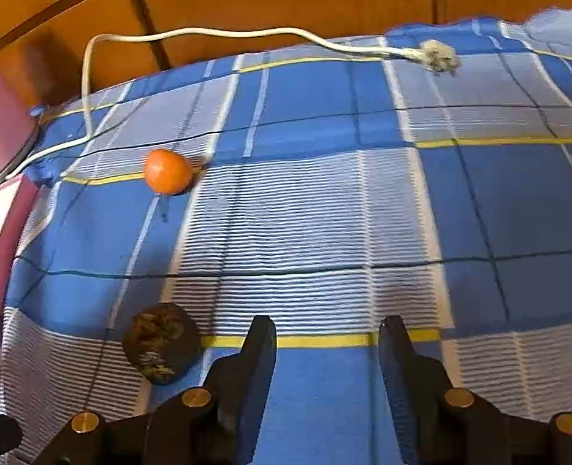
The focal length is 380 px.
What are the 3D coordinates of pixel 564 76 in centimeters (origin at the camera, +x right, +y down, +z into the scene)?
(29.0, -16.6, 29.4)

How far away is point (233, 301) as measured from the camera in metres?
0.228

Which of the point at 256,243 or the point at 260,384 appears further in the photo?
the point at 256,243

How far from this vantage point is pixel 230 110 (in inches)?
14.29

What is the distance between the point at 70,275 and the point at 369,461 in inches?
10.02

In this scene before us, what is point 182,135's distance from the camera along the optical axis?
35.6 centimetres

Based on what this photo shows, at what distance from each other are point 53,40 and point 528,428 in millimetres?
658

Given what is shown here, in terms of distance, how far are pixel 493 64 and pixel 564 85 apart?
0.082 meters

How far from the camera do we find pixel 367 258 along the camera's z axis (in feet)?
0.737

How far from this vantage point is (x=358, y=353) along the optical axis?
18.8 centimetres

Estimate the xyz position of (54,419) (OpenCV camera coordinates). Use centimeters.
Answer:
(-15.6, 12.1, 19.1)

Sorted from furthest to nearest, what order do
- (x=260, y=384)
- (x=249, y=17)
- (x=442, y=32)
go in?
(x=249, y=17), (x=442, y=32), (x=260, y=384)

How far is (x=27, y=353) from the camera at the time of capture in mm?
214

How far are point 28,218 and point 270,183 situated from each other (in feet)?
0.853

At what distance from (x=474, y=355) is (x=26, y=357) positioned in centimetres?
28.7

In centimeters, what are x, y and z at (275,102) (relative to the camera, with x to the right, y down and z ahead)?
(-1.2, -12.7, 35.4)

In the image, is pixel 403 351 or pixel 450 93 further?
pixel 450 93

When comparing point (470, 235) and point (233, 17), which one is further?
point (233, 17)

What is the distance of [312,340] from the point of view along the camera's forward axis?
0.200m

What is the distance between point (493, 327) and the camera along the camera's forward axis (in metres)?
0.177

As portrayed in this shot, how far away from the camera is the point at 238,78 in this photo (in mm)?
398

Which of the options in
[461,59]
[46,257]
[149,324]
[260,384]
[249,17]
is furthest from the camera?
[249,17]

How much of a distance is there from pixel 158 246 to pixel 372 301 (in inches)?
6.30
